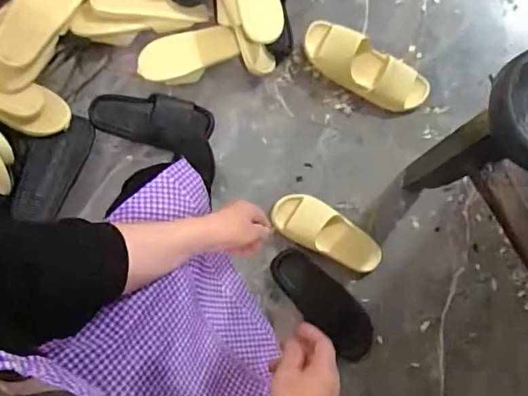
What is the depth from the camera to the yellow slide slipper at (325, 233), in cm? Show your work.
Edge pixels: (274, 204), (381, 258)
Physical size across the line of sight ≈ 26.2 cm
Size in pixels = sqrt((381 - 274)^2 + (258 - 204)^2) = 120 px
Focal length ≈ 520 px
Distance = focal length * physical size / size in pixels = 520 * 26.2 / 120 = 113.5 cm
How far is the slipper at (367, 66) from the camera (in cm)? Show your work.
Edge pixels: (306, 30), (422, 103)
Physical size across the line of sight ≈ 30.8 cm
Size in pixels = sqrt((422 - 306)^2 + (103 - 30)^2) = 137 px
Distance = focal length * physical size / size in pixels = 520 * 30.8 / 137 = 116.9 cm
